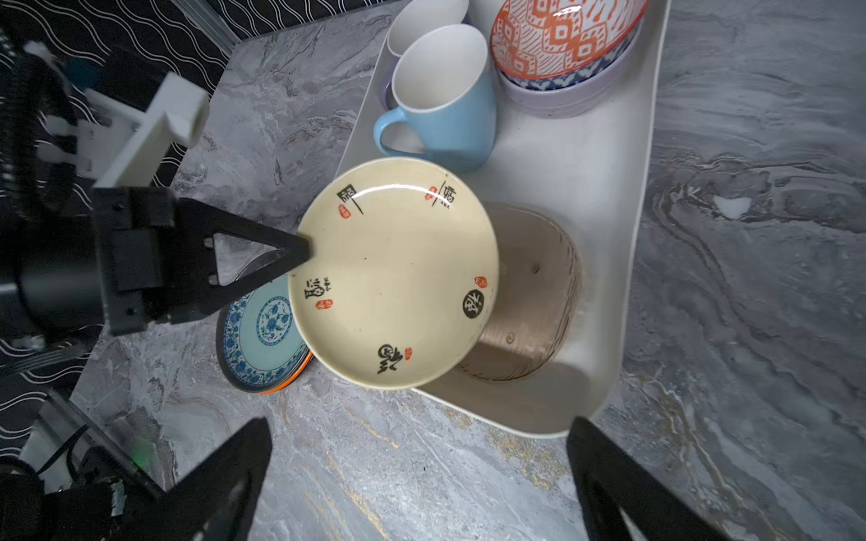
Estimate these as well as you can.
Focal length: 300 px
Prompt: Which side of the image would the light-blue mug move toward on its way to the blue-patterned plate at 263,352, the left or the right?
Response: left

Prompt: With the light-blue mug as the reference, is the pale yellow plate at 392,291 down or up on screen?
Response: down

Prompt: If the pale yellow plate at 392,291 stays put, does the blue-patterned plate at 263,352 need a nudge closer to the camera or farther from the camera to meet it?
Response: closer

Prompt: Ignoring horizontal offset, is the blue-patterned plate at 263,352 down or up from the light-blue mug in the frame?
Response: down

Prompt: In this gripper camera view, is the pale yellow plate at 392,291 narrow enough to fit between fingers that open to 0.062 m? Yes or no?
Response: no

